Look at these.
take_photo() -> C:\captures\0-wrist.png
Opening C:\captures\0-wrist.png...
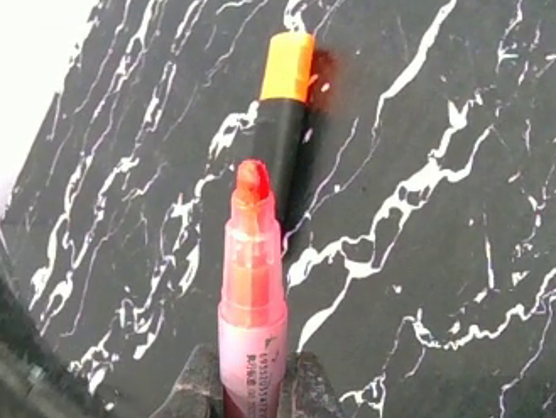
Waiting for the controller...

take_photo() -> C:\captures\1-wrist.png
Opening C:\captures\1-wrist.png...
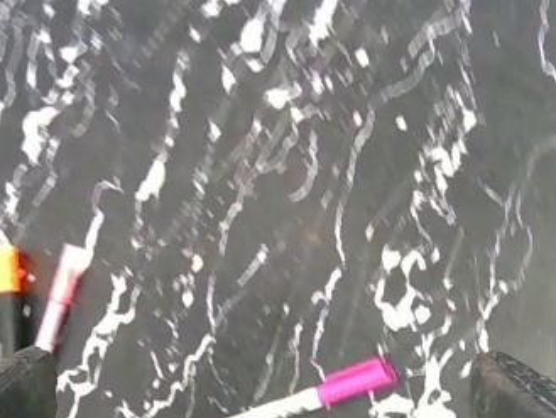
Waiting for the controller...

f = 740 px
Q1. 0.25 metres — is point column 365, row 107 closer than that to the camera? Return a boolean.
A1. False

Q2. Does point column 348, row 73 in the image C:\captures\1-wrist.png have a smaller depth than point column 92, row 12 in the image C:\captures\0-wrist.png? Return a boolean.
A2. True

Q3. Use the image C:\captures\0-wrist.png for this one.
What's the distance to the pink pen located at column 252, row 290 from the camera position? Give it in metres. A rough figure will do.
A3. 0.11 metres

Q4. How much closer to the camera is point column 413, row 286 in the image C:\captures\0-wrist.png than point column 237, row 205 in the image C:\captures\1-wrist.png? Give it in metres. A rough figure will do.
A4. 0.16 metres

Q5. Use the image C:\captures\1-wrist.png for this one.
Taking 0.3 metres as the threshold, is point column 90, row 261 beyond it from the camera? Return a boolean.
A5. True

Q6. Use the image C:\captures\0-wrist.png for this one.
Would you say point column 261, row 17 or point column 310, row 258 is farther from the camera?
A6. Point column 261, row 17

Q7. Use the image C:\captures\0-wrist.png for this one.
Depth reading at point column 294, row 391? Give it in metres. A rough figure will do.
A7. 0.11 metres

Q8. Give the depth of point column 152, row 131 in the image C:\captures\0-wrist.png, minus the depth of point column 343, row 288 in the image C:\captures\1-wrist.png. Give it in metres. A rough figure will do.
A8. 0.07 metres

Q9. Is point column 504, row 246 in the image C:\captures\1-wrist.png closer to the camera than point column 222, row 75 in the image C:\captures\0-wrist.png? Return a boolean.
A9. True

